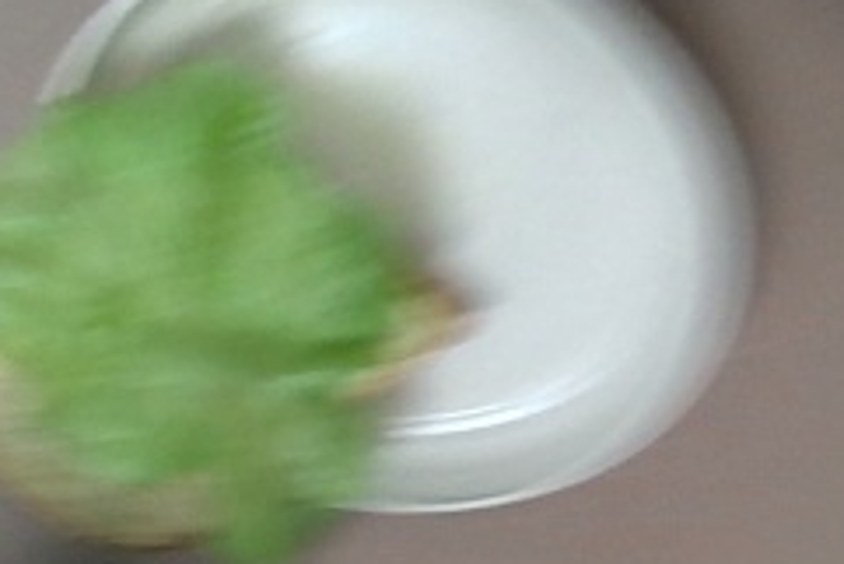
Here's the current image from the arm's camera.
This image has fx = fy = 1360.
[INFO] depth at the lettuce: 37.4 centimetres.
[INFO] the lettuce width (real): 15.1 centimetres.
